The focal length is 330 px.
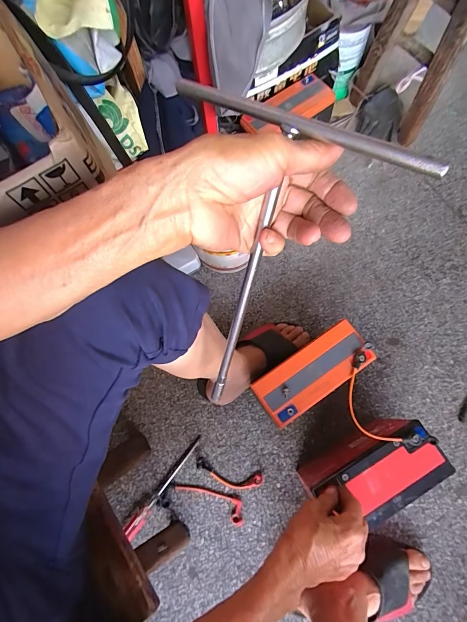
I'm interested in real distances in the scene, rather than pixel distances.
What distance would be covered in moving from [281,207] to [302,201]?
0.63 inches

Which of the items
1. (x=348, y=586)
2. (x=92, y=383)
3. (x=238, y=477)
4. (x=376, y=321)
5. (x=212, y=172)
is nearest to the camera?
(x=212, y=172)

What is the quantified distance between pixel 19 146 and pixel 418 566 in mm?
798

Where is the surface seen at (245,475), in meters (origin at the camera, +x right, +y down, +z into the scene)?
(0.022, 0.302, 0.602)

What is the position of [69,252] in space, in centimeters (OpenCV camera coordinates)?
(-9.9, -3.5, 19.8)

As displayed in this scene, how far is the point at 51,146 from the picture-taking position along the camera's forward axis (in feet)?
0.782

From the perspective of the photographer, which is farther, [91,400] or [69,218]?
[91,400]

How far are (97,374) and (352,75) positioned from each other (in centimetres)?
92.4

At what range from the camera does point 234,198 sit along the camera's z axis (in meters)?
0.198

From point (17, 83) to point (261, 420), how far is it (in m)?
0.612

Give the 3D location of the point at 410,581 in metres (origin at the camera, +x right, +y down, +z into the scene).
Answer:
(0.274, 0.421, 0.510)

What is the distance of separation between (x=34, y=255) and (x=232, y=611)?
1.139ft

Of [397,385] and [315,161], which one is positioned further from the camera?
[397,385]

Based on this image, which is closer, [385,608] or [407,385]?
[385,608]

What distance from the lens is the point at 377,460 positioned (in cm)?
44.7

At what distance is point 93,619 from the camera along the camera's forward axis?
0.338 metres

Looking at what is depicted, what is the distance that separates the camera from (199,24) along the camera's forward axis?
460mm

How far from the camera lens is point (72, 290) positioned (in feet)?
0.677

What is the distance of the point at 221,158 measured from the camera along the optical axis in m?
0.182

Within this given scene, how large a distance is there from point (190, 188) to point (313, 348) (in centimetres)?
36.4

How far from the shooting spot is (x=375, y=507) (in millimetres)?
427

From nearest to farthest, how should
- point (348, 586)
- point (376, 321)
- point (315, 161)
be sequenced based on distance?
point (315, 161) → point (348, 586) → point (376, 321)

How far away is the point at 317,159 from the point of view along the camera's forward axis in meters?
0.211
